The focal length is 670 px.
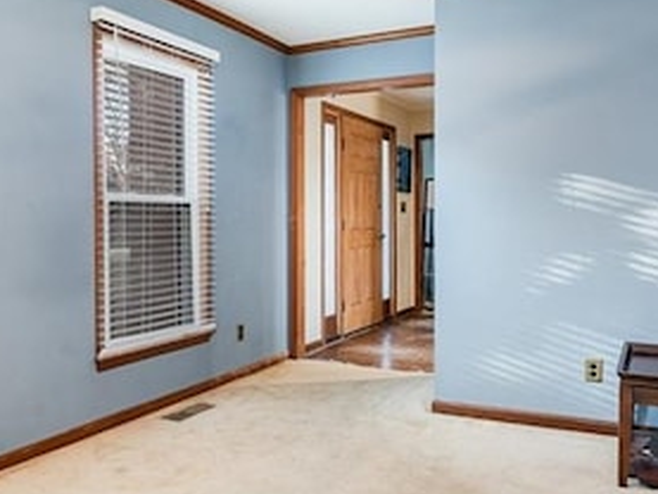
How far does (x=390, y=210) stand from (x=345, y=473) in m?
4.41

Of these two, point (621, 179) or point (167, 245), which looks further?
point (167, 245)

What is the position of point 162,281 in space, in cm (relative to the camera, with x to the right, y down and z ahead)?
(-99, 20, 400)

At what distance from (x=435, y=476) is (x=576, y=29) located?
90.5 inches

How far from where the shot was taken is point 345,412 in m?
3.81

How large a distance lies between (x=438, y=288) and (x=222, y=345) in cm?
152

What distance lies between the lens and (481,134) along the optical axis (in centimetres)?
366

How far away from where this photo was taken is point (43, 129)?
314 cm

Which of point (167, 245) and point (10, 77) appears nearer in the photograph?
point (10, 77)

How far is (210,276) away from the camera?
14.1 ft

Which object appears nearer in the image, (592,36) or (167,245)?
(592,36)

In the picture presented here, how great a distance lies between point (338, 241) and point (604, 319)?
289cm

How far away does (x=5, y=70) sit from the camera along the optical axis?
294 centimetres

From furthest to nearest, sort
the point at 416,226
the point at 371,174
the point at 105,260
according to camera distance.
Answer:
the point at 416,226, the point at 371,174, the point at 105,260

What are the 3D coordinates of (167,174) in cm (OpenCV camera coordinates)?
(-97, -44, 403)

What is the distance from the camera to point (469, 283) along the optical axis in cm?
372

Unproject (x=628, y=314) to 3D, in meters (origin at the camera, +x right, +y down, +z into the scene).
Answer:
(1.48, 0.33, 3.32)

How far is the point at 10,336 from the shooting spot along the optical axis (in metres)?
2.98

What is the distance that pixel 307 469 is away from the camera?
2.95 metres

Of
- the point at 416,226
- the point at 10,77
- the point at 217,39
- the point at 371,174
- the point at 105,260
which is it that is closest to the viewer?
the point at 10,77

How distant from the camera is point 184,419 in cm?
367

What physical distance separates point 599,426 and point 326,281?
2.84 metres

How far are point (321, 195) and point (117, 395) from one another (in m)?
2.64
